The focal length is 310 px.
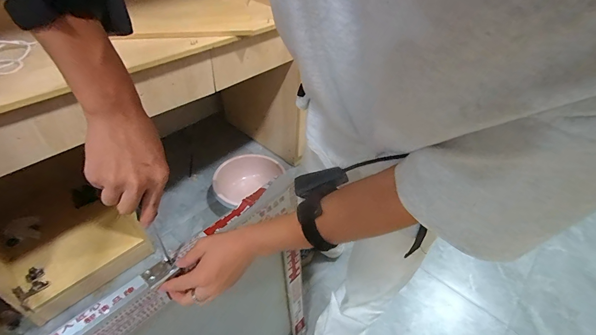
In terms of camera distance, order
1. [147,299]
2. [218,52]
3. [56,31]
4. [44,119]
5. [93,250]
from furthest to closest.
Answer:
[93,250] → [218,52] → [44,119] → [147,299] → [56,31]

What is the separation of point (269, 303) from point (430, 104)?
2.639 feet

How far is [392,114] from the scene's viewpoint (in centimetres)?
25.6

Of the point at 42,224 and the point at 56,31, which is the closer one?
the point at 56,31

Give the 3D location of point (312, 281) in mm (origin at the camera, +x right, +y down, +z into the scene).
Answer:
(55, 422, 1163)

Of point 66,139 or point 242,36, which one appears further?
point 242,36

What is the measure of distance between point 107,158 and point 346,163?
0.326 m

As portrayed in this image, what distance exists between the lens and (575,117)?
16.9 cm

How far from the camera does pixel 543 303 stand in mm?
1117

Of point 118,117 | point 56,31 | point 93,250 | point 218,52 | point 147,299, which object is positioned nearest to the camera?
point 56,31

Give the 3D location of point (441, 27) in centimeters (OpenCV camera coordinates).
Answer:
(7.9, -7.7, 17.3)

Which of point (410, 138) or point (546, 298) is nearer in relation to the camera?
point (410, 138)

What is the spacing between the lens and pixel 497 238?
0.272 m

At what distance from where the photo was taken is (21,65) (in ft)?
2.465

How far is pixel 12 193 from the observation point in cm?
108.5

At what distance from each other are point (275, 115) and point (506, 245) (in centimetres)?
135.0

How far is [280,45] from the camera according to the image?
3.841 feet

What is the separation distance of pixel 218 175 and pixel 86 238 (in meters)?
0.526

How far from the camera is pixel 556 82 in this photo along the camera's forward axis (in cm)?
15.8

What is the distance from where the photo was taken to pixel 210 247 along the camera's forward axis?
43.2cm

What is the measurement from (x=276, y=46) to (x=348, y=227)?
0.958 m

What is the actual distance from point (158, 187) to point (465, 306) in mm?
1181

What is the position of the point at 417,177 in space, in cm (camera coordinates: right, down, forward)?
(11.2, 1.0, 29.4)
